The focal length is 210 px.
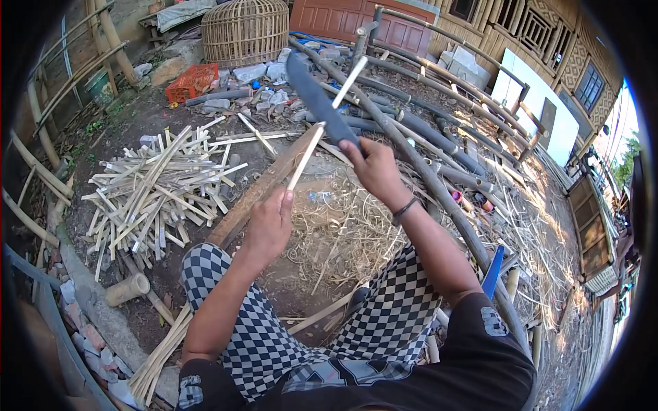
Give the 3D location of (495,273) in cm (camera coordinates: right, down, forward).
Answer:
(73.4, 30.6, 65.1)

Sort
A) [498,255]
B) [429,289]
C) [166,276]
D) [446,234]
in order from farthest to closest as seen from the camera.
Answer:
1. [498,255]
2. [166,276]
3. [429,289]
4. [446,234]

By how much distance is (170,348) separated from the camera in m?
0.41

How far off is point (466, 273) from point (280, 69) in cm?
176.3

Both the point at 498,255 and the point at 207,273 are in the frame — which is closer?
the point at 207,273

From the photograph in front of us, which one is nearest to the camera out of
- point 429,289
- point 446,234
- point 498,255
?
point 446,234

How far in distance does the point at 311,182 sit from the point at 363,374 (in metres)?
0.75

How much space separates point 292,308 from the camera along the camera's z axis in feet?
2.12

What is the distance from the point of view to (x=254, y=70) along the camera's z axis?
1402 millimetres

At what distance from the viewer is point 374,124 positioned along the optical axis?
1131mm

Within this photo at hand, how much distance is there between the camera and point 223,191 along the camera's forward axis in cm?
79.5

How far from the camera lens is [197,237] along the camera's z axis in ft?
2.39

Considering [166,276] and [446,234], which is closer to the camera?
[446,234]

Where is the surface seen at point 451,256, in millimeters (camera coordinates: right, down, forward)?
(216, 93, 308)

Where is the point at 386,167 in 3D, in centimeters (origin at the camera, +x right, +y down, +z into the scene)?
(10.1, -5.9, 34.0)

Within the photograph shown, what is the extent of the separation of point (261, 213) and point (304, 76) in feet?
4.86

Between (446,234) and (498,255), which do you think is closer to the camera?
(446,234)

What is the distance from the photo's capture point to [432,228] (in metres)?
0.32

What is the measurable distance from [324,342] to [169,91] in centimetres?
178.9

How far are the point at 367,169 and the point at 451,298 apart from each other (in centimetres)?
29.4

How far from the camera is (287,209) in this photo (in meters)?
0.34

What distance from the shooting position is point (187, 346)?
25.1 centimetres

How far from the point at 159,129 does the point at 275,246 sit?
1291 mm
